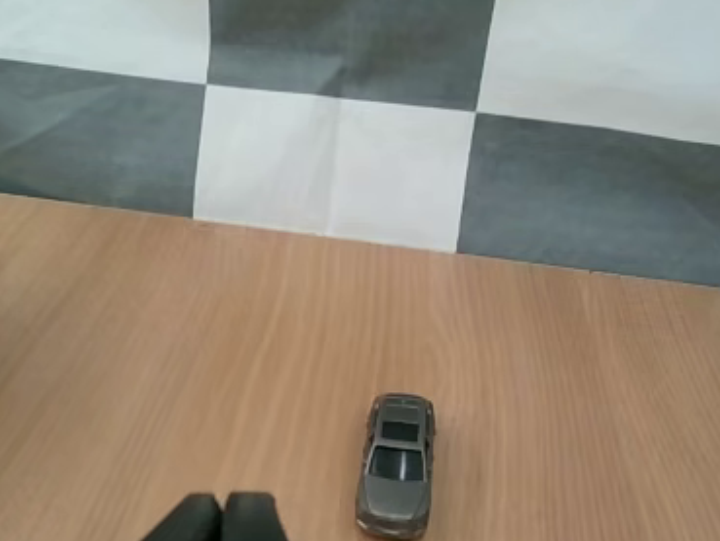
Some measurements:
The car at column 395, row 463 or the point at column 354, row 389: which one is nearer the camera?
car at column 395, row 463
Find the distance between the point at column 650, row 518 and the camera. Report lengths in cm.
29.0
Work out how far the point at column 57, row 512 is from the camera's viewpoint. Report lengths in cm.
26.0
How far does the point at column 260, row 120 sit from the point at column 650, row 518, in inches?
11.5
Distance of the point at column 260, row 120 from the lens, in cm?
44.2
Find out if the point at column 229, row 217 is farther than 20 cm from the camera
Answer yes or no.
Yes
